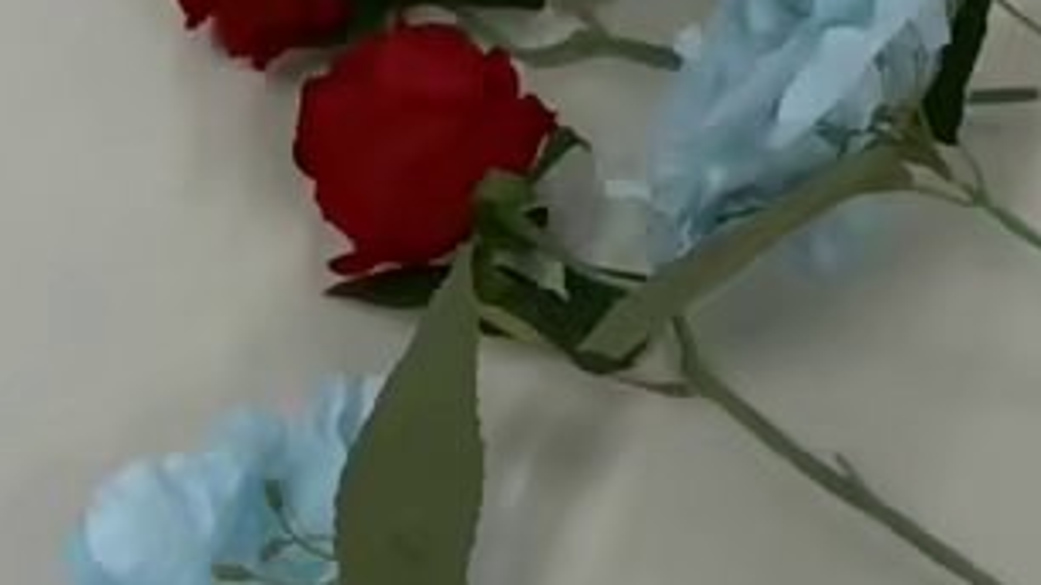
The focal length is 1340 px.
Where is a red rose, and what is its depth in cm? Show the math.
Location: (399, 144)
Endpoints: (325, 214), (503, 56)
Span in pixels = √((503 - 325)² + (214 - 56)²) = 238 px
Real span ≈ 7.2 cm
Distance = focal length × real span / span in pixels = 1340 × 7.2 / 238 = 40.5 cm
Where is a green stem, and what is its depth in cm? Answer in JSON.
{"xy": [695, 369], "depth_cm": 42.6}
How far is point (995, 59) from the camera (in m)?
0.505
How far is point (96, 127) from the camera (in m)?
0.443
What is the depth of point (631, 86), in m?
0.477
